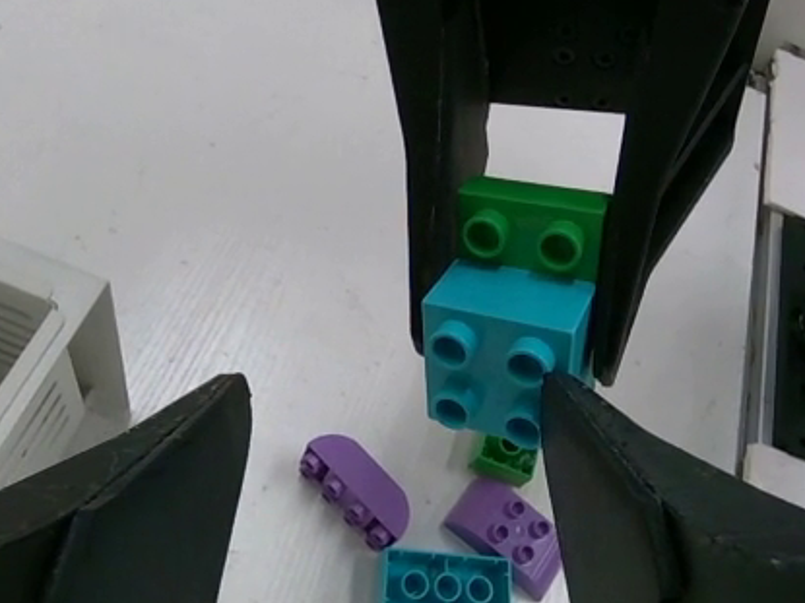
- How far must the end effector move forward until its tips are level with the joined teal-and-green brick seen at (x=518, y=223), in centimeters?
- about 3.1 centimeters
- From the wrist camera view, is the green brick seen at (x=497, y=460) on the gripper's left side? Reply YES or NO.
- NO
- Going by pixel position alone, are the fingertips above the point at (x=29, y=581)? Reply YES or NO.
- YES
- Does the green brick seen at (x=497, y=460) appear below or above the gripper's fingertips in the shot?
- below
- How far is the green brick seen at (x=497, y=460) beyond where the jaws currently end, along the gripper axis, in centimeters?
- about 11.2 centimeters
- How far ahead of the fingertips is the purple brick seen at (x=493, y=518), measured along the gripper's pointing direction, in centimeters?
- about 7.9 centimeters
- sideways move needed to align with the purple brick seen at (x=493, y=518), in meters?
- 0.044 meters to the right
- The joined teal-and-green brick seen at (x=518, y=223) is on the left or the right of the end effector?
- right
